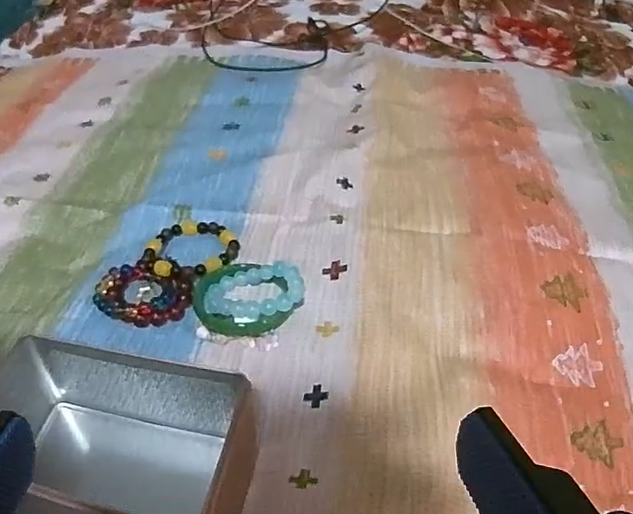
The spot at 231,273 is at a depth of 16.0 in.
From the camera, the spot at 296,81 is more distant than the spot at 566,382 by 13.5 in.
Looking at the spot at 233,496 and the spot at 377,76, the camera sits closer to the spot at 233,496.
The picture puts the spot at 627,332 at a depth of 14.5 in.
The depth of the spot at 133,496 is 10.5 in.
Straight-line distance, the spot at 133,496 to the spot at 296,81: 21.9 in.
